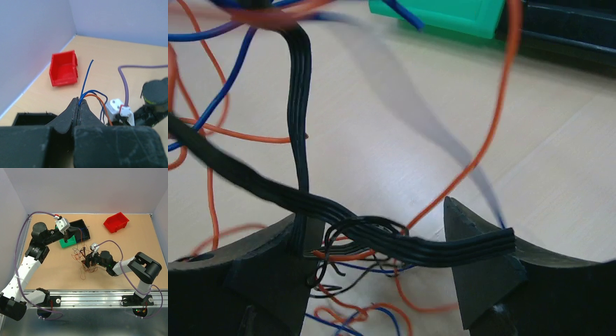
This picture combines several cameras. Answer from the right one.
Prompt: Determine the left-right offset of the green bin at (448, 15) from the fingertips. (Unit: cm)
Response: 5.2 centimetres to the right

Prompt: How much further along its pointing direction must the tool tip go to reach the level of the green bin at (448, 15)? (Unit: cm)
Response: 16.3 centimetres

